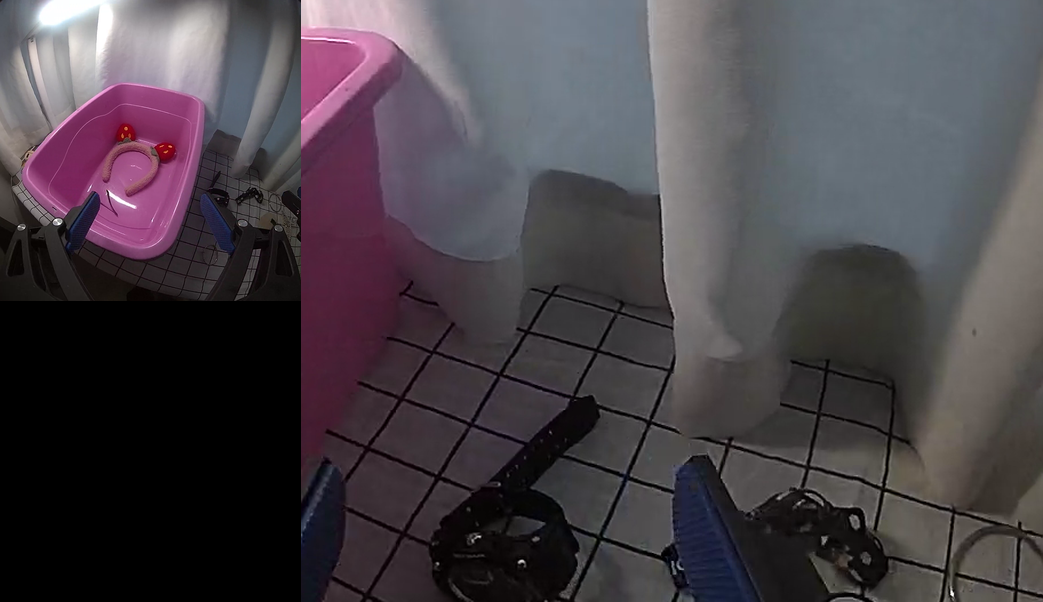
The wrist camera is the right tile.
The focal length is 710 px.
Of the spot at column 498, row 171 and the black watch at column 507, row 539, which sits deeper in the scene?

The spot at column 498, row 171

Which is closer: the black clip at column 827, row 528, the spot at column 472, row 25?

The spot at column 472, row 25

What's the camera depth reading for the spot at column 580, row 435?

~38.4 centimeters

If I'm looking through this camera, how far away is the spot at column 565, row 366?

~42.3 centimeters

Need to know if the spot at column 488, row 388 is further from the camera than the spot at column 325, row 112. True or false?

True

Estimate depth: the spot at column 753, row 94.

~25.7 centimeters

